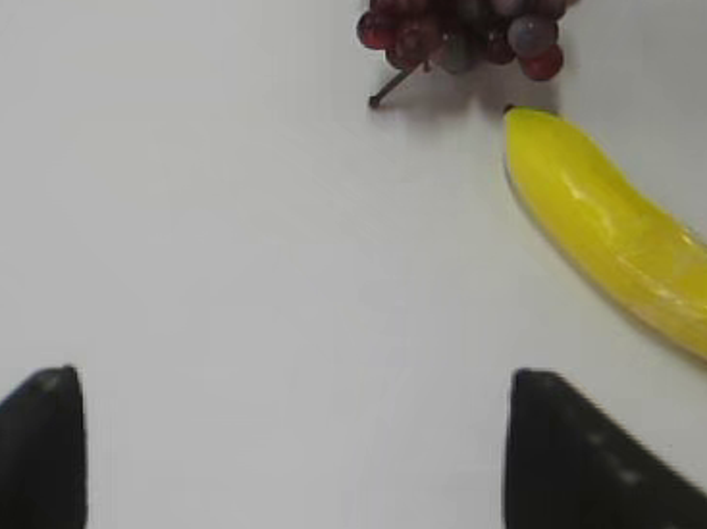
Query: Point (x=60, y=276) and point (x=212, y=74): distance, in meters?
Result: 0.123 meters.
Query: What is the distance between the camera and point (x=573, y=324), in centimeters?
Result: 36.8 centimeters.
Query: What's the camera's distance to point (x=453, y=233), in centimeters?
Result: 38.9 centimeters.
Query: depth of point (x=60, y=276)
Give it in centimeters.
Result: 37.8 centimeters.
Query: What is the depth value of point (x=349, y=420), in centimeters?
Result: 34.6 centimeters.
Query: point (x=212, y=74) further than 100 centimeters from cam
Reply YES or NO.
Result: NO.
